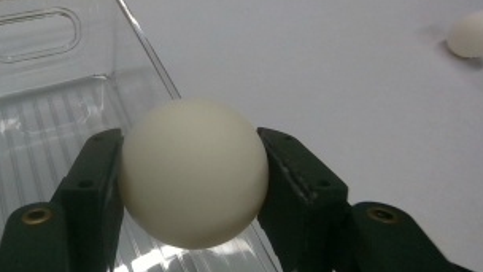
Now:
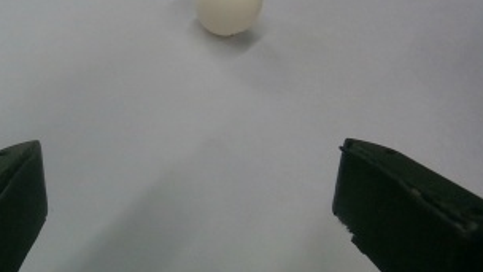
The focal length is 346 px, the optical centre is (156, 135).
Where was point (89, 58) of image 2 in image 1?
[370, 50]
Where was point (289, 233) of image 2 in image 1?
out of view
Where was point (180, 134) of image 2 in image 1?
[437, 109]
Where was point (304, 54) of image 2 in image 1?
out of view
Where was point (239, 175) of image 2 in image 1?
[480, 142]
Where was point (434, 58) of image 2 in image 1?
out of view
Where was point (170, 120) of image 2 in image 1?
[430, 99]
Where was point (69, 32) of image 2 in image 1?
[354, 32]
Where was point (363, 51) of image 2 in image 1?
out of view
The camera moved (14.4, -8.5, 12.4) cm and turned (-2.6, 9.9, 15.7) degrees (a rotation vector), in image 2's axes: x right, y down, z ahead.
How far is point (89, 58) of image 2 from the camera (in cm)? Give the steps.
Same point in image 1: (370, 50)
Lens distortion: small
Corrected for the turn = (370, 50) rotated by (2.6, -9.9, -15.7) degrees = (268, -3)
Shift in x = 268 - 89 = 179 px
Pixels from centre = 268 - 156 = 112 px
Depth = (focal length * move right - pixels from centre * move ahead) / shift = (346 * 14.4 - 112 * 12.4) / 179 = (4982.4 - 1388.8) / 179 = 3593.6 / 179 = 20.1 cm
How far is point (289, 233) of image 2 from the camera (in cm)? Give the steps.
Same point in image 1: out of view, so can't triangulate
Depth by eye ≈ 15.0 cm
